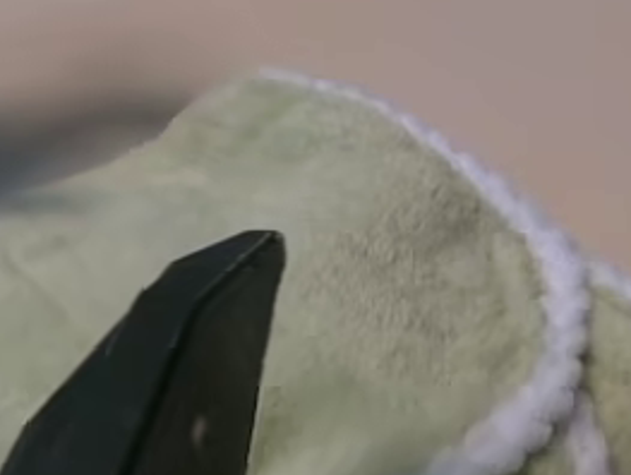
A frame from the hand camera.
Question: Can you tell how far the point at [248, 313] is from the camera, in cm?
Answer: 11.0 cm

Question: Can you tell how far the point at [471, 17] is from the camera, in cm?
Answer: 34.5 cm

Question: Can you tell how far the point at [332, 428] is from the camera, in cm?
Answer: 17.0 cm

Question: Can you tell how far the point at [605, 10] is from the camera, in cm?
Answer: 33.5 cm

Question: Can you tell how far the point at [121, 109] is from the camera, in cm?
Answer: 32.2 cm

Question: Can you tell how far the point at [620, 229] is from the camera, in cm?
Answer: 23.8 cm

